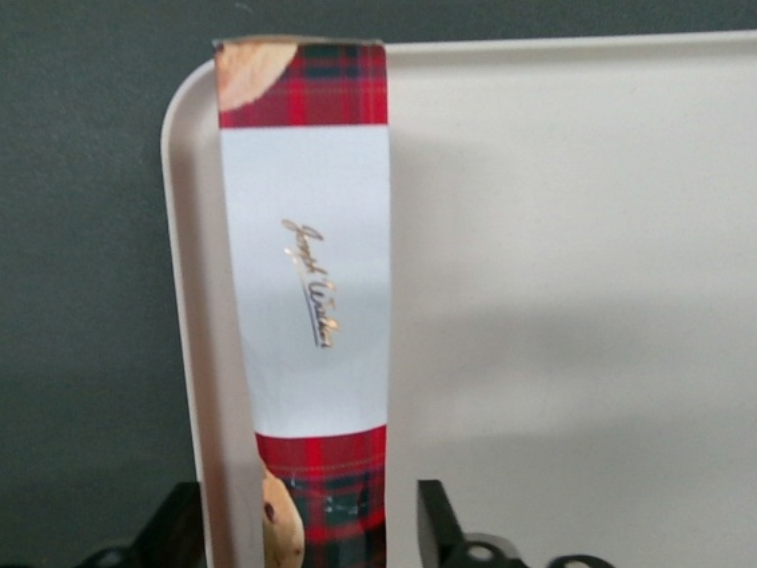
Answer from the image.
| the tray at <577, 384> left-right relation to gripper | Right |
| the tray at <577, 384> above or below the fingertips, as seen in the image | Above |
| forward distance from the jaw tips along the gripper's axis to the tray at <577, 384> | 64 mm |
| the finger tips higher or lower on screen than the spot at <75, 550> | Higher |
